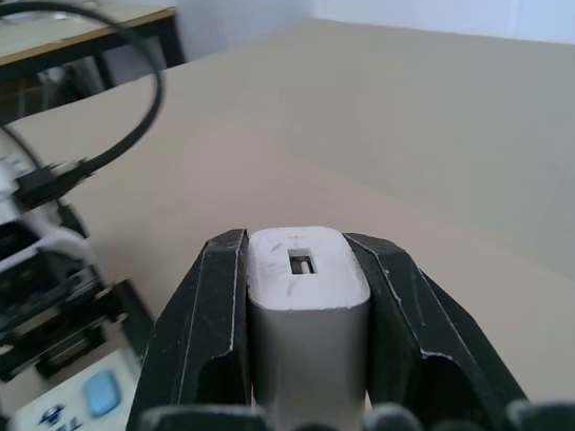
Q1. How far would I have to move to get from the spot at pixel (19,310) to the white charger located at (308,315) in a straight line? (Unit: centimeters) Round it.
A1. I'd say 16 centimeters.

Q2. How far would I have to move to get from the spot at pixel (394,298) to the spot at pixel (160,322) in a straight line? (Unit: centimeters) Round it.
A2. I'd say 4 centimeters.

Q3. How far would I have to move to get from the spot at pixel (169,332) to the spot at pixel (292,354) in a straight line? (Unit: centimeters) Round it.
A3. I'd say 2 centimeters.

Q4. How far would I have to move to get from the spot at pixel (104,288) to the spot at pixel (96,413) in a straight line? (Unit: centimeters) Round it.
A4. I'd say 6 centimeters.

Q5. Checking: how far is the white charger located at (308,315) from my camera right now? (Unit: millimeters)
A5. About 71 millimeters.

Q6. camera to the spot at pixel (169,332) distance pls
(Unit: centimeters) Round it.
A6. Maybe 6 centimeters.

